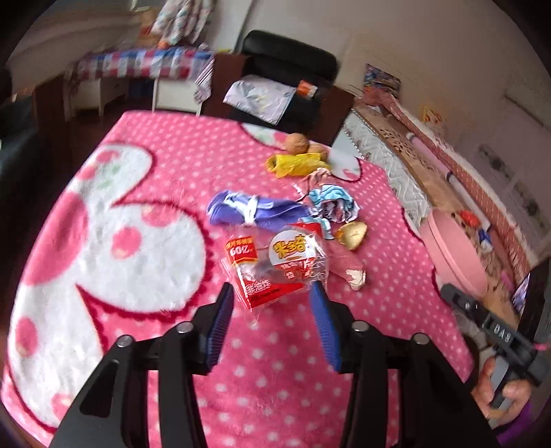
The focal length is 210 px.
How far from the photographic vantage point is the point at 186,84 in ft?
3.419

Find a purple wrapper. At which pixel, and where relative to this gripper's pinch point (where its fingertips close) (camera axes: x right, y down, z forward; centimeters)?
(241, 210), offset (-2.9, -5.6, 5.9)

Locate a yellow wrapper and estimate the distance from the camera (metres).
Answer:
[295, 165], 0.268 metres

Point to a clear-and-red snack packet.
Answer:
(272,268)

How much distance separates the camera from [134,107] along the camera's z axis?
1.231m

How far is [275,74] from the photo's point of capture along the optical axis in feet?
4.234

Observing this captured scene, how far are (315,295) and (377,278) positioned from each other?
0.144m

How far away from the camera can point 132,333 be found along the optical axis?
109 mm

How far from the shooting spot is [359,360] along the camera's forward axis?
0.061 meters

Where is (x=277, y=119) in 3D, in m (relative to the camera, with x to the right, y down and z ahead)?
(0.023, -0.710, 1.177)

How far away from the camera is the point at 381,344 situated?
0.210 feet

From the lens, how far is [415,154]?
76.5 cm

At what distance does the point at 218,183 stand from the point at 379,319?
8.85 inches

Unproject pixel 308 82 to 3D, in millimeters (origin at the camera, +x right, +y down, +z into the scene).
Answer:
(264, -1180, 1329)

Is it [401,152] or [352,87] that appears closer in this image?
[401,152]

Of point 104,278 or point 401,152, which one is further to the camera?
point 401,152

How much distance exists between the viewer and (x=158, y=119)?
264 millimetres

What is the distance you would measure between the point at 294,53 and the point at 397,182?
1.367 meters

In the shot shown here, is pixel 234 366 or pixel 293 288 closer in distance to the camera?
pixel 234 366

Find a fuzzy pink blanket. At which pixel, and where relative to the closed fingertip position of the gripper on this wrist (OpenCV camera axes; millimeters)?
[144,165], offset (-152, -116, 76)

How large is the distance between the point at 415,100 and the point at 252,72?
158.7 centimetres
